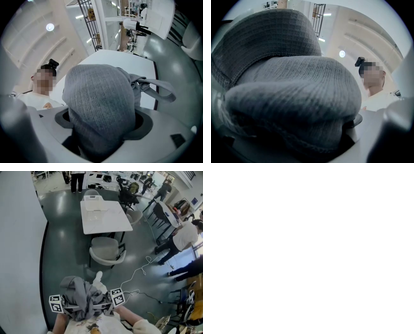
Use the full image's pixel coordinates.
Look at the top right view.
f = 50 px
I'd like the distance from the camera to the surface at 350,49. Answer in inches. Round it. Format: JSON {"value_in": 127}
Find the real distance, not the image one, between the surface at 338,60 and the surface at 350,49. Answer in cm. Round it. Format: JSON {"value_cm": 167}
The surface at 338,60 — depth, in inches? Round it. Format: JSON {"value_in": 175}
